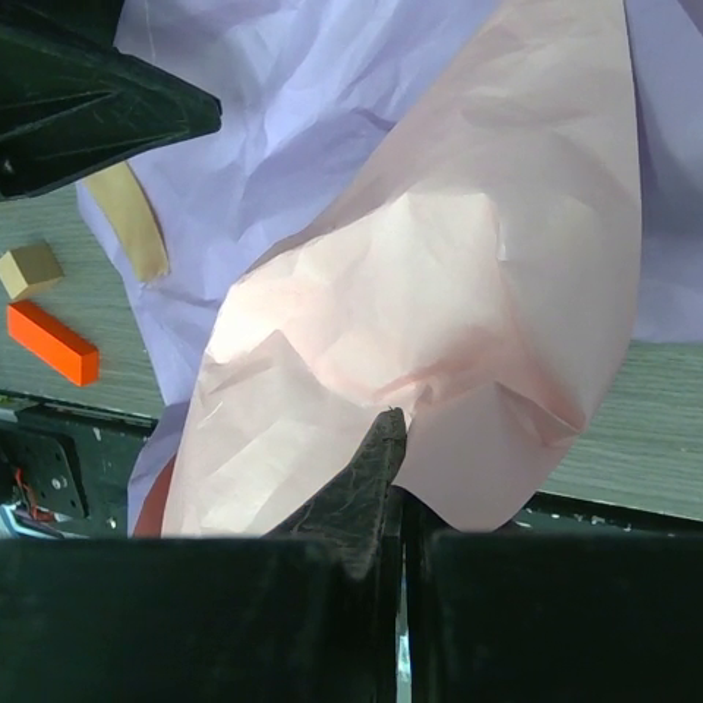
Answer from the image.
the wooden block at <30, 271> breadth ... 3.6 centimeters.
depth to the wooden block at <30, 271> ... 38.9 centimeters.
